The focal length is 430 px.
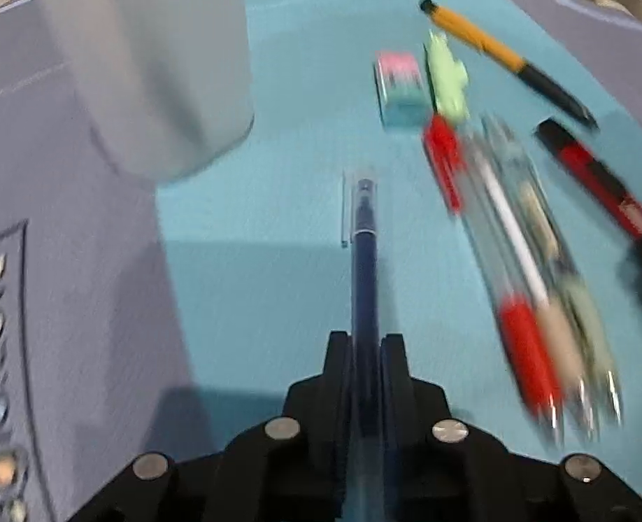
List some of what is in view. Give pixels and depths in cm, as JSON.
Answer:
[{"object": "green highlighter", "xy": [446, 76], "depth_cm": 18.1}, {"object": "frosted pen cup", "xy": [145, 61], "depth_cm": 11.4}, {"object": "dark blue pen", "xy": [365, 271], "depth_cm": 13.6}, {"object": "pink-teal eraser", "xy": [401, 85], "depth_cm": 17.6}]

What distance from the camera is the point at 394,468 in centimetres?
7.5

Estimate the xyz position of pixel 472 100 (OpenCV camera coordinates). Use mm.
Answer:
(72, -78, 188)

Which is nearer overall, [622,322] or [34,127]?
[622,322]

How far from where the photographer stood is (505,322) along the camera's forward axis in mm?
128

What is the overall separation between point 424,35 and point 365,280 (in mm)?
164

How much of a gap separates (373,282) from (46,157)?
0.163m

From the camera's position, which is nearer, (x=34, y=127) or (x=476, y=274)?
(x=476, y=274)

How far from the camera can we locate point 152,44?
0.110 meters

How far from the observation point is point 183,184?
163 millimetres

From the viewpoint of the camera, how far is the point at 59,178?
0.165m

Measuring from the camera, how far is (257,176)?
6.47 inches

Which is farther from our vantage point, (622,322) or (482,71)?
(482,71)

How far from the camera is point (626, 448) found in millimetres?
107

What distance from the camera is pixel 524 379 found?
0.118 meters

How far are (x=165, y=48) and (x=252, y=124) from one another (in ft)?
0.216

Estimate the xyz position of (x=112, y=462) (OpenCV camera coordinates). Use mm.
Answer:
(-65, 61, 110)

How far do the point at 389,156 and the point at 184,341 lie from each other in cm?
10.6
